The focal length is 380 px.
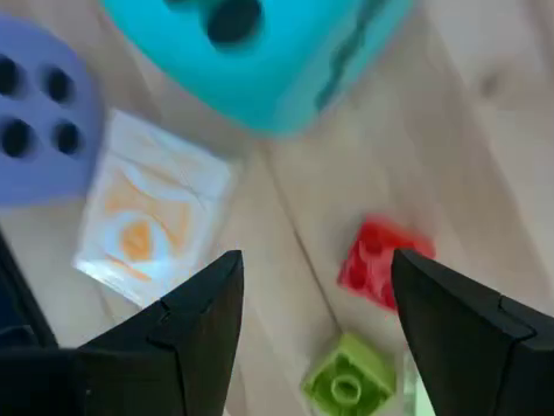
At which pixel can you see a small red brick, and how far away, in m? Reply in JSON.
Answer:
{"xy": [378, 261], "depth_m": 0.155}

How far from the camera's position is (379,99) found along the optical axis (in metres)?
0.17

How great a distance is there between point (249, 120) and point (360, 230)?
7.5 centimetres

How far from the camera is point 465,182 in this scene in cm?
16.0

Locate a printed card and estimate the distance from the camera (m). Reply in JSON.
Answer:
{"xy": [152, 214], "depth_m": 0.189}

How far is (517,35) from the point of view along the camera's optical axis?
145mm

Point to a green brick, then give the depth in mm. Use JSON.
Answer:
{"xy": [350, 378], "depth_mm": 166}

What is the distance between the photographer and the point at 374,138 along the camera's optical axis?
6.62 inches

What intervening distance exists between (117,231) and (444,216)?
15.9 cm

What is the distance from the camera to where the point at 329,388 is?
0.17m

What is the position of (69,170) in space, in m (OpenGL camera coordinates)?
(-0.100, 0.018, -0.186)

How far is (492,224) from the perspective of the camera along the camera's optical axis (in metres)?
0.16

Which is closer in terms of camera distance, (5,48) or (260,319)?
(5,48)

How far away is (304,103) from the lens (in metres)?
0.13

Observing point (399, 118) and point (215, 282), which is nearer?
point (215, 282)

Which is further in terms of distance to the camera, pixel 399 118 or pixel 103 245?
pixel 103 245

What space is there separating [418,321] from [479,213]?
3.65 inches

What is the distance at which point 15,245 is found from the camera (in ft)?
0.81

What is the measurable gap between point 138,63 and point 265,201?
0.321 feet

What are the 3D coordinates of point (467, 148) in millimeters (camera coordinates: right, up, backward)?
(81, 25, -157)
